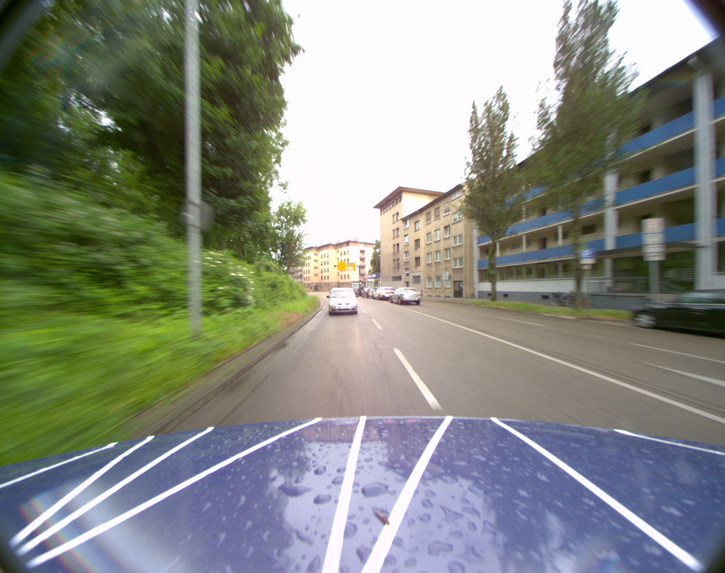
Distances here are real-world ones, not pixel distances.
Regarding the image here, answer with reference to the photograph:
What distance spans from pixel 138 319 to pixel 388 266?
150 ft

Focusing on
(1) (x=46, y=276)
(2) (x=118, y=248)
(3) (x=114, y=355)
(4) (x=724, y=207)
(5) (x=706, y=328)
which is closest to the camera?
(3) (x=114, y=355)

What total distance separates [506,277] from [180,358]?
26336mm

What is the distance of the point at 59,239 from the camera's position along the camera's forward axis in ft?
17.3

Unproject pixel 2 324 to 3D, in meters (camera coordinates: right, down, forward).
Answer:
(-5.66, 0.54, 3.99)

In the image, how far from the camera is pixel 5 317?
13.0 ft

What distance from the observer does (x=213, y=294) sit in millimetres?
8232

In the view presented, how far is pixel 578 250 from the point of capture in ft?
40.3

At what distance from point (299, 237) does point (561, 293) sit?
3430cm

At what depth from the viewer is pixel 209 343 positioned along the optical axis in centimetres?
503

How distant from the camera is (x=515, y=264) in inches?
913

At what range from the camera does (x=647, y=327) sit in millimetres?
8937

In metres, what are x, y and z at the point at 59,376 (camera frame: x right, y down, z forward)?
(-3.60, 1.03, 3.02)

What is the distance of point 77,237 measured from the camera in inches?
215

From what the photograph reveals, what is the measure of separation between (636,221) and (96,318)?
979 inches

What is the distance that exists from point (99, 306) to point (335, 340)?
562cm

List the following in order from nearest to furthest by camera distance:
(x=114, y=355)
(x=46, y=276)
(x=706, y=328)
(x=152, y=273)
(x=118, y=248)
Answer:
(x=114, y=355)
(x=46, y=276)
(x=118, y=248)
(x=152, y=273)
(x=706, y=328)

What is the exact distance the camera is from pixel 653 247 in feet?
33.7

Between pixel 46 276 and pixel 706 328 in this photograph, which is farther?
pixel 706 328

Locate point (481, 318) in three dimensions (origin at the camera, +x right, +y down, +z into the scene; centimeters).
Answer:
(587, 144, 1271)

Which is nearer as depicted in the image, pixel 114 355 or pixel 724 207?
pixel 114 355

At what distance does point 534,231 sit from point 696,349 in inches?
662
